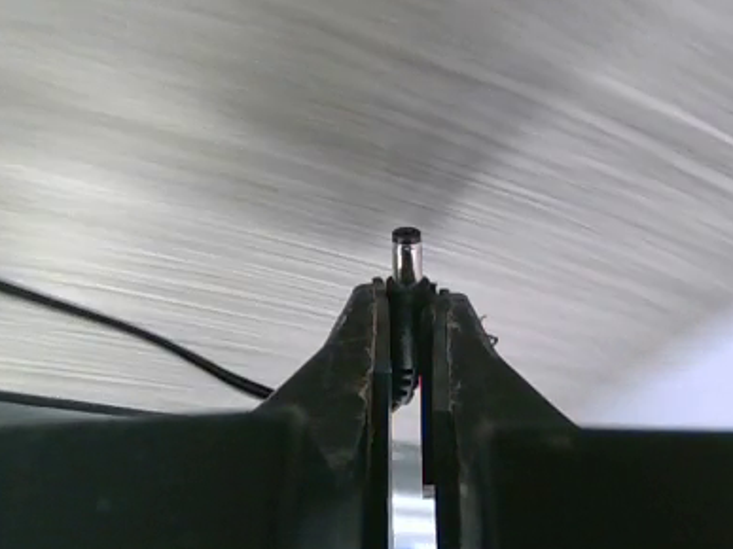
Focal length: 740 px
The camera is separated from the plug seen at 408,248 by 5.0in.
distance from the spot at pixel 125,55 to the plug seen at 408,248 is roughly 2.3in
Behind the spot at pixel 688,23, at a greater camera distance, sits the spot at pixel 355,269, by 2.2in.
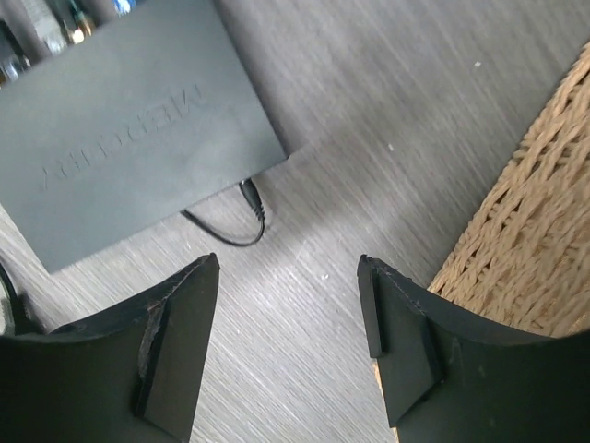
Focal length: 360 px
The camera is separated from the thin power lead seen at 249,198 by 8.4in.
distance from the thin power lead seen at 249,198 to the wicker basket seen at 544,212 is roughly 5.9in
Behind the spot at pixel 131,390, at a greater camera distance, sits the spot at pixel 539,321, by 2.8in.
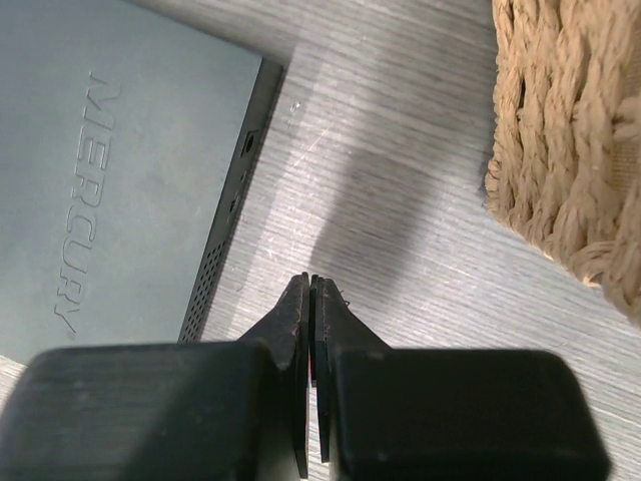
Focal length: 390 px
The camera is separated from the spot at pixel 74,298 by 6.3in.
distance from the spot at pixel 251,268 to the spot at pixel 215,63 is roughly 3.3in
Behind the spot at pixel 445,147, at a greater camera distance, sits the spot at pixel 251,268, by 1.1in.
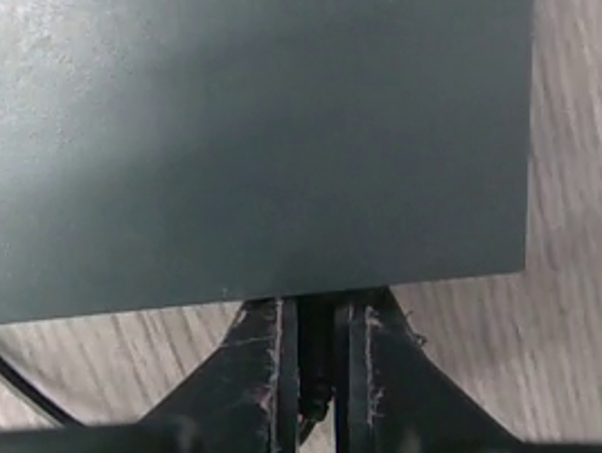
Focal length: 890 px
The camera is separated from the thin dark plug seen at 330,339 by 5.1in.
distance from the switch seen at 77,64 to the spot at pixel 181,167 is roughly 0.7in
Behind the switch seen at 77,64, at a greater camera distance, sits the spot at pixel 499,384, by 2.1in.
